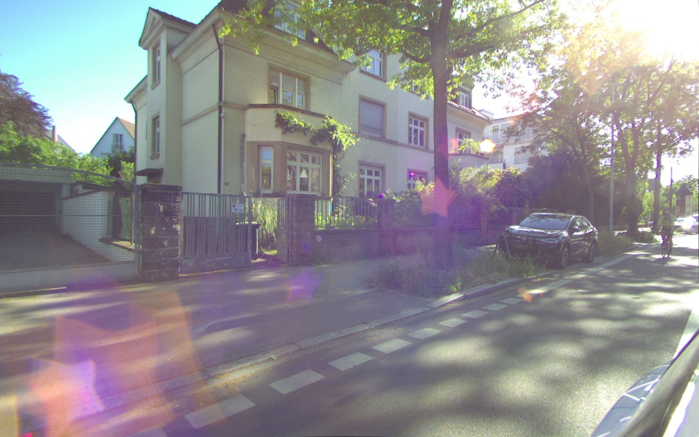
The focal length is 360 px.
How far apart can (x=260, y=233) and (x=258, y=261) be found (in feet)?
6.46

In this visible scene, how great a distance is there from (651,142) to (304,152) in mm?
35183

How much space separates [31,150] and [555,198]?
37.3 metres

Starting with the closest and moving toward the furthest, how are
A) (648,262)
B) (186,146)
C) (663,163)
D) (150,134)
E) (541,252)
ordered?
1. (541,252)
2. (648,262)
3. (186,146)
4. (150,134)
5. (663,163)

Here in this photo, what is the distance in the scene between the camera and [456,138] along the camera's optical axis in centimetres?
2398

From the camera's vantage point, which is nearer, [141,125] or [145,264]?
[145,264]

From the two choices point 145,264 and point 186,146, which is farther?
point 186,146

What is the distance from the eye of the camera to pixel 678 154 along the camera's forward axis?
1291 inches

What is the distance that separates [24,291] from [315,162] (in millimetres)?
11666

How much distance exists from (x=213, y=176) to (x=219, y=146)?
1199mm

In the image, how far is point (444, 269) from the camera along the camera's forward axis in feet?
25.5

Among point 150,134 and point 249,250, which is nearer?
point 249,250

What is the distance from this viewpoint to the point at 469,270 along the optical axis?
7998mm

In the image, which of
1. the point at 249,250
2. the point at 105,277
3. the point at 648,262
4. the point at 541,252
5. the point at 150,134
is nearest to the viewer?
the point at 105,277

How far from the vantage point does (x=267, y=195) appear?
13.3 meters

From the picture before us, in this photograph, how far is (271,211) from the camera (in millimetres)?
12301

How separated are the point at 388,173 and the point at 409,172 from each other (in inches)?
78.6

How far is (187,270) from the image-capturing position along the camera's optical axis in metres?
7.53

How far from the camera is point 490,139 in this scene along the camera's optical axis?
42.0m

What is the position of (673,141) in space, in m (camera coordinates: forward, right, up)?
(32.86, 29.91, 6.35)

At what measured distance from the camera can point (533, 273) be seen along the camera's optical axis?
30.2 feet

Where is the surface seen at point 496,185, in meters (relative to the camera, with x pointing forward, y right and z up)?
(20.66, 8.64, 1.56)

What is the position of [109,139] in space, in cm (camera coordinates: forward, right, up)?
(5311, -3463, 1060)
